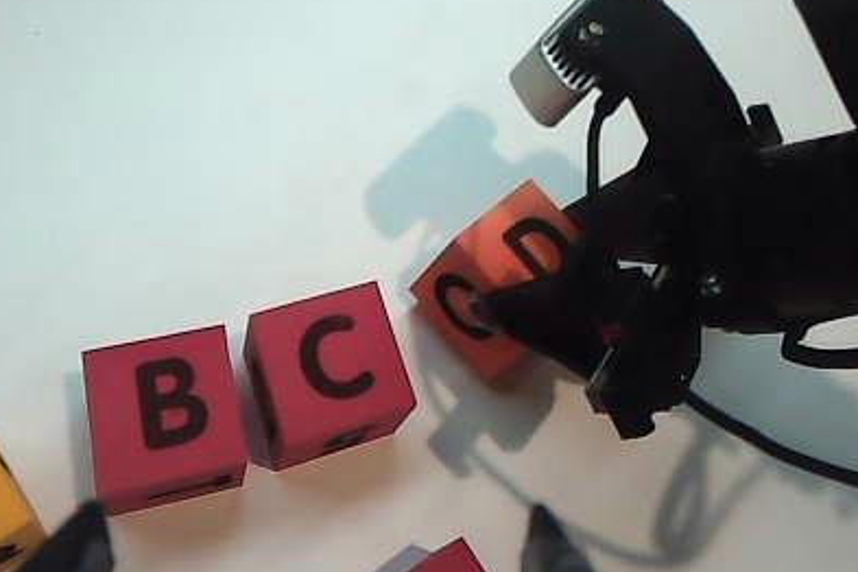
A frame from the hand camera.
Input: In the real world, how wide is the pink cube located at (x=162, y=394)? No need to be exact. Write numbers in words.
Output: Five centimetres.
